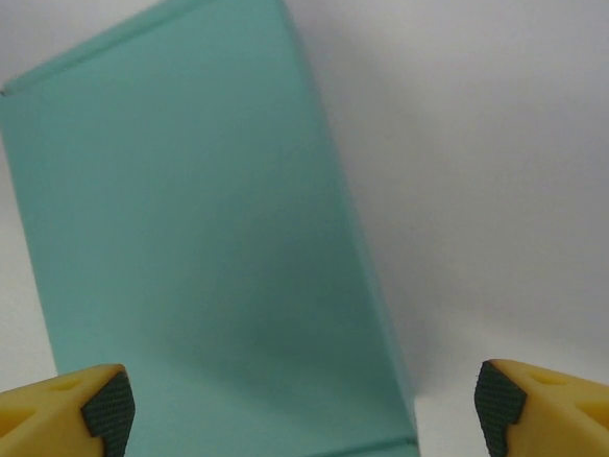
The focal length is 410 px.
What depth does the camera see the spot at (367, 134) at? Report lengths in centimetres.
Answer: 15.2 cm
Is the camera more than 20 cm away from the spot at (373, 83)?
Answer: no
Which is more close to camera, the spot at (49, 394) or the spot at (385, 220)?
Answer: the spot at (49, 394)
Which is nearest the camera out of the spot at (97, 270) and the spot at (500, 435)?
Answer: the spot at (500, 435)
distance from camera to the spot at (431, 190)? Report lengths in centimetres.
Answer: 14.6 cm
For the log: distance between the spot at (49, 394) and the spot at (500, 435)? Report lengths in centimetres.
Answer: 9.0 cm
